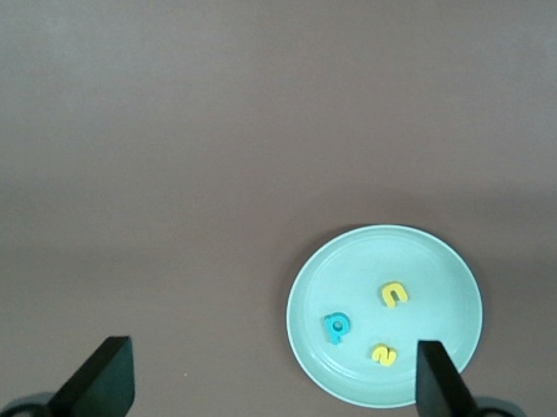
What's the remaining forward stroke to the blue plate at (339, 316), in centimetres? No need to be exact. around 33 centimetres
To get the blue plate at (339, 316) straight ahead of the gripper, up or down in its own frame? down
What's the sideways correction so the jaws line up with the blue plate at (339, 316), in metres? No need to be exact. right 0.04 metres
